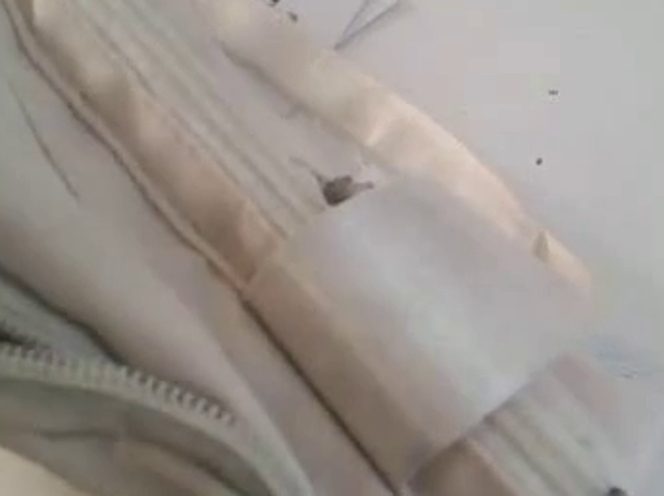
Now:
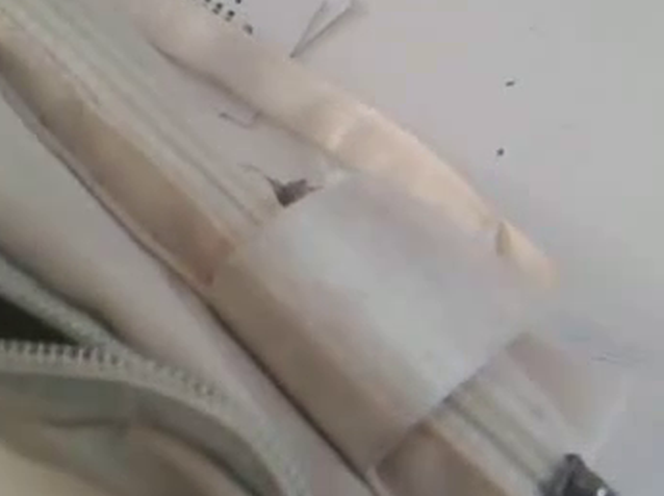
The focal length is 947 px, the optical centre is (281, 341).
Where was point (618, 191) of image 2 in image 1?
[644, 205]
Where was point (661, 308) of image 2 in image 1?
out of view
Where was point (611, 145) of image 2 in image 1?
[639, 158]
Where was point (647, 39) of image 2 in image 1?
out of view
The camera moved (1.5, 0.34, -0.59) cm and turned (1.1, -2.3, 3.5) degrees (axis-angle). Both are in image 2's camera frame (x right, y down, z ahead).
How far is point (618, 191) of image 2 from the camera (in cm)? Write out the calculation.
Match in image 1: (644, 205)
Lens distortion: small
Without the rotation = (644, 205) rotated by (-1.1, 2.3, -3.5) degrees = (679, 198)
Disparity in x = 679 − 618 = 61 px
Pixels from centre = 679 − 281 = 398 px
Depth = (focal length × move right − pixels from centre × move ahead) ÷ disparity = (947 × 1.5 − 398 × (-0.59)) ÷ 61 = (1420.5 − (-234.82)) ÷ 61 = 1655.32 ÷ 61 = 27.1 cm
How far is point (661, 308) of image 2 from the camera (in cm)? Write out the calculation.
Match in image 1: out of view, so can't triangulate
Depth ≈ 27.2 cm
